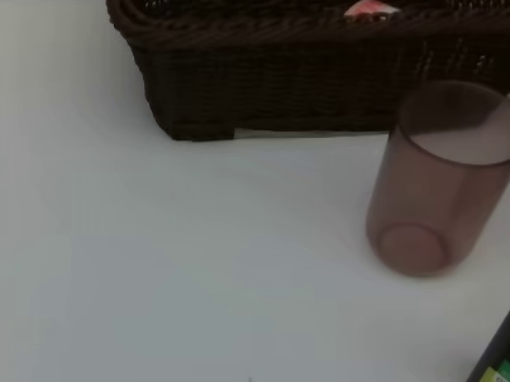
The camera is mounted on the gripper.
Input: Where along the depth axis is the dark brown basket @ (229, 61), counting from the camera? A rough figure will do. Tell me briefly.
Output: Estimated at 20in.
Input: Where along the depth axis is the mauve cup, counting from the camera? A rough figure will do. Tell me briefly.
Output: Estimated at 17in.
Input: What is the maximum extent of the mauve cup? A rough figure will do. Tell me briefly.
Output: My estimate is 5in.
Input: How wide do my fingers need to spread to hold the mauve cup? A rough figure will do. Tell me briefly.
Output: It measures about 3in.
